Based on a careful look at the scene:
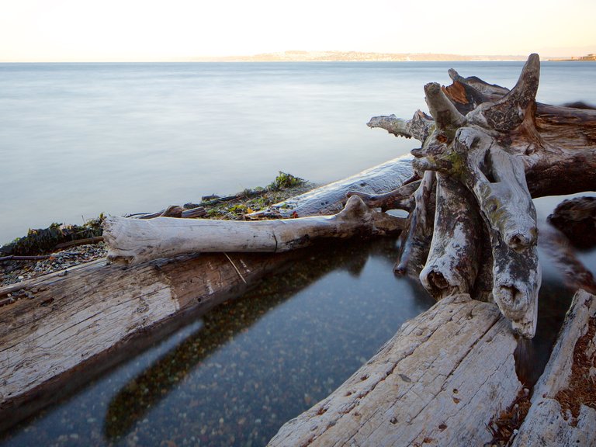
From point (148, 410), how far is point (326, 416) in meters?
1.32

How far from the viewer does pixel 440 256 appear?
383 cm

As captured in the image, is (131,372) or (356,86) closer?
(131,372)

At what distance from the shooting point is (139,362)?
339 cm

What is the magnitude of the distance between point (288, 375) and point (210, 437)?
767 millimetres

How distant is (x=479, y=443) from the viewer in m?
2.31

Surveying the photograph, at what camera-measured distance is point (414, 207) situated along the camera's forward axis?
5.66 meters

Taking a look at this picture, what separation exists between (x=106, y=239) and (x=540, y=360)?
3.22 m

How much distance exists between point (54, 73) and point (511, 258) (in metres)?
72.1

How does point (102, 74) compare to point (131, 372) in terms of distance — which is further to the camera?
point (102, 74)

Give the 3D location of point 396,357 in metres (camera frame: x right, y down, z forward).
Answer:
(0.57, 0.79, 2.79)

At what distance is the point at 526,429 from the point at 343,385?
0.91 m

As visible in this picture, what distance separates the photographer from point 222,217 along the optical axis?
590 centimetres

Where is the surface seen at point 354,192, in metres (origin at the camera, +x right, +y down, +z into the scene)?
(0.72, -0.40, 6.10)

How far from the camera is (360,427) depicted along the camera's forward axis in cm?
222

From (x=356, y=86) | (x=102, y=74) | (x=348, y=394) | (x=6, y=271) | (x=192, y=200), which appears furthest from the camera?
(x=102, y=74)

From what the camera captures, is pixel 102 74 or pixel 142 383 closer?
pixel 142 383

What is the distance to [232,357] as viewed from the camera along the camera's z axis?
11.5 ft

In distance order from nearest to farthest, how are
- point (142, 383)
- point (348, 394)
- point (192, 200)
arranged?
point (348, 394)
point (142, 383)
point (192, 200)

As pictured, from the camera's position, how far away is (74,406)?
2932 mm

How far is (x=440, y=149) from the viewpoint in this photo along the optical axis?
4634mm

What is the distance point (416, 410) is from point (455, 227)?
212 centimetres

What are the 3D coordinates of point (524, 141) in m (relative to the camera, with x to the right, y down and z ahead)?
(2.15, -0.78, 4.65)
